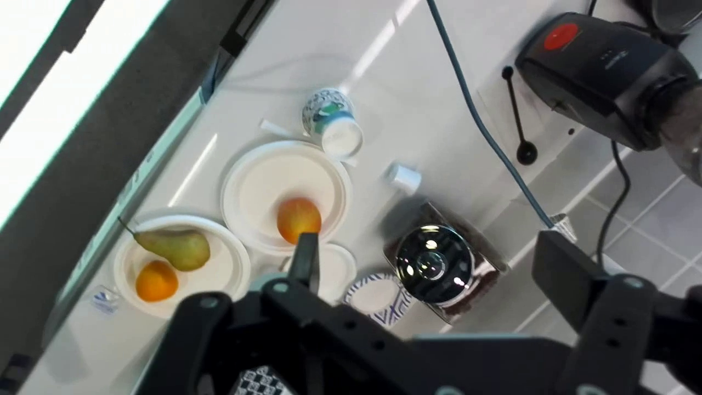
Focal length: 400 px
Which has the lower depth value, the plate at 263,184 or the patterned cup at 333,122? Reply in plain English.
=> The patterned cup is in front.
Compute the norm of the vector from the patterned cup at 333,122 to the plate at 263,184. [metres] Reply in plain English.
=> Around 0.205 m, point to point.
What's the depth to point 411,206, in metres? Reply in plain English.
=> Roughly 0.794 m.
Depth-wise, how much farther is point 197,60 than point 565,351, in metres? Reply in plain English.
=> 1.285 m farther.
